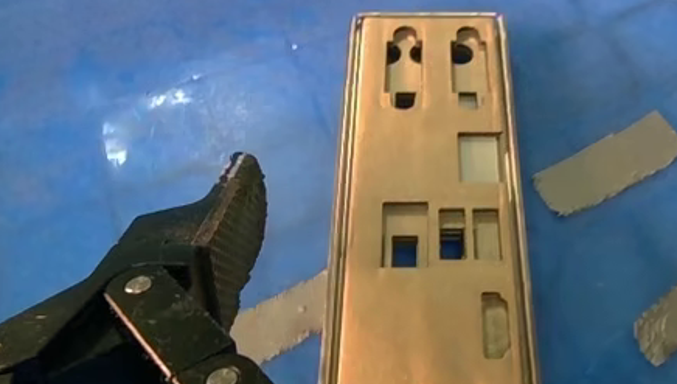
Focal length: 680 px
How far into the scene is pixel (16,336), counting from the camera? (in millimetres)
108 millimetres
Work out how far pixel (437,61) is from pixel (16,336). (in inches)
4.8 inches
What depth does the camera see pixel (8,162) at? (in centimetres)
20.5 centimetres
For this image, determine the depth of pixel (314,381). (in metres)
0.159 metres
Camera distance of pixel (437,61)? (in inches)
7.3 inches
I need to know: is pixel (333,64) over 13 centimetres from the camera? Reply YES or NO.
YES
